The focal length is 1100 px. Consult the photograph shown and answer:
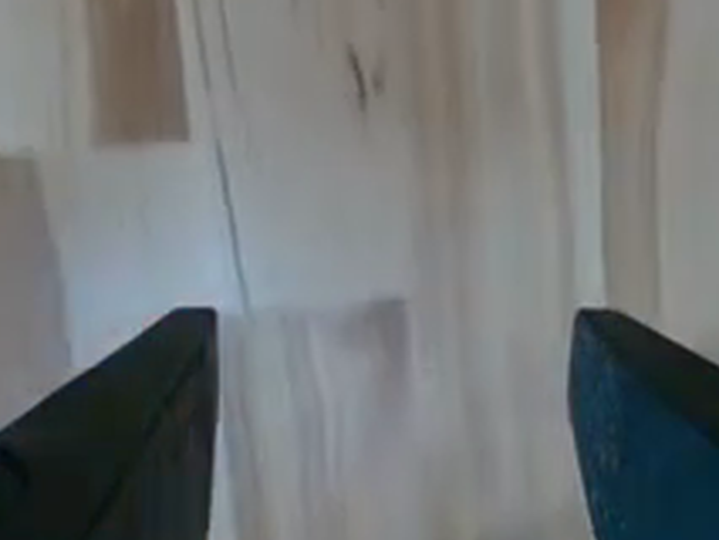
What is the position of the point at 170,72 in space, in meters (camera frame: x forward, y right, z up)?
(0.224, -0.039, 0.041)

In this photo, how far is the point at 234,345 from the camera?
0.796ft

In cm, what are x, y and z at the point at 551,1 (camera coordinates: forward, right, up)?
(22.3, 3.9, 5.5)

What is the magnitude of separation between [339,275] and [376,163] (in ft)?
0.085

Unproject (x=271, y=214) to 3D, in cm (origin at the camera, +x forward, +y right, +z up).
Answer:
(23.4, -1.9, 1.2)

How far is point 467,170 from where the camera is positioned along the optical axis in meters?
0.233

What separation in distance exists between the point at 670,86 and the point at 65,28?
0.415ft

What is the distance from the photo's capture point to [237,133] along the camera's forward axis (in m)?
0.228

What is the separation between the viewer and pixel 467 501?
0.257m

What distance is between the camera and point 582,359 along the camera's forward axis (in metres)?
0.107

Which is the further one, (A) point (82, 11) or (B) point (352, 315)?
(B) point (352, 315)

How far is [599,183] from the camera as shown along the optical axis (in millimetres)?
235

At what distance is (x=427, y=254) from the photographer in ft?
0.781

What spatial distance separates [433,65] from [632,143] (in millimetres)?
46

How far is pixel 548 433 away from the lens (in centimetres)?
25.2

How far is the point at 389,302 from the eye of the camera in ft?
0.791

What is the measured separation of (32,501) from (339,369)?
0.179 metres

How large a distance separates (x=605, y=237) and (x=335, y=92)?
6.6cm
